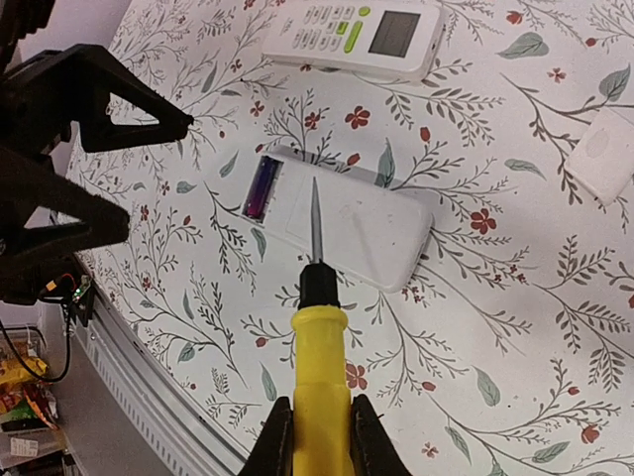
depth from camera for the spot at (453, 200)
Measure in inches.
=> approx. 7.1 in
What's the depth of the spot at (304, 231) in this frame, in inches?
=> approx. 8.2 in
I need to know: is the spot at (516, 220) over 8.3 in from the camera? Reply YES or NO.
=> NO
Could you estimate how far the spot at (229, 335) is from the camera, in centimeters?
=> approx. 26.0 cm
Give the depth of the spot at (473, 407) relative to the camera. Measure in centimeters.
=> approx. 16.4 cm
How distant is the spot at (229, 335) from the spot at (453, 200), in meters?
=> approx. 0.196 m
